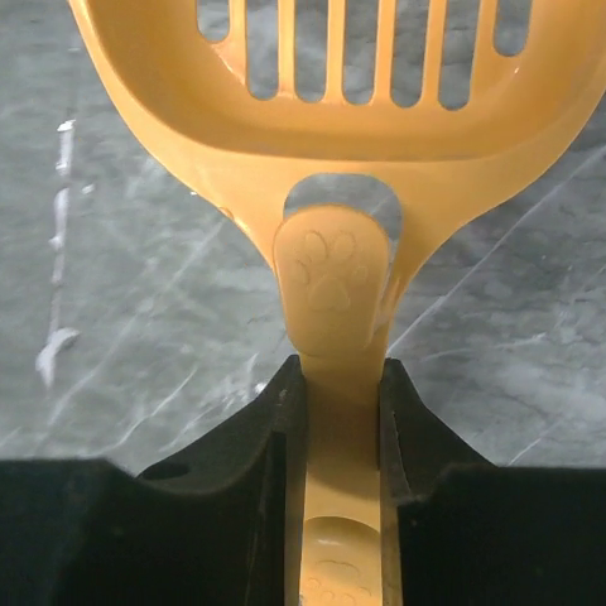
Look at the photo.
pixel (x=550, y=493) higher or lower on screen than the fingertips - lower
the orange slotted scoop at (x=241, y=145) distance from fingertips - 7 cm
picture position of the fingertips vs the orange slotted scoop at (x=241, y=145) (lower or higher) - lower
